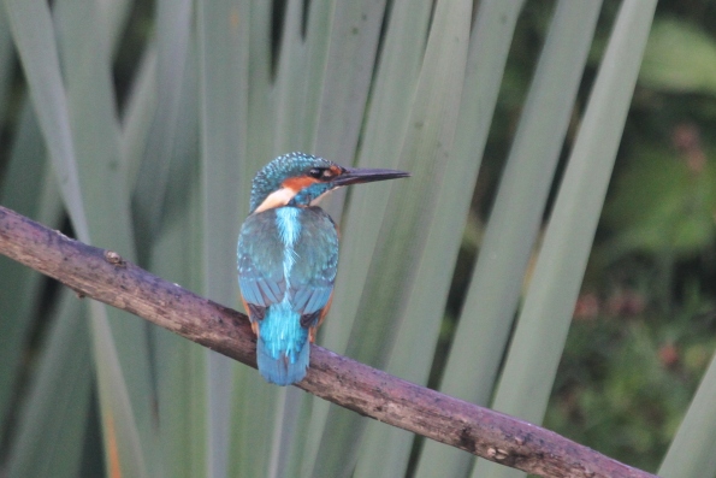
camera depth of the kingfisher: 68.5 cm.
camera depth of the surface at (657, 406): 96.5 cm.
camera depth of the surface at (377, 341): 56.2 cm.
camera depth of the surface at (278, 350): 59.8 cm.
camera depth of the surface at (167, 171): 72.6 cm.
distance the surface at (167, 171) to the kingfisher at (290, 257): 8.7 cm.
the surface at (657, 406) / the surface at (377, 341) distance: 45.4 cm.
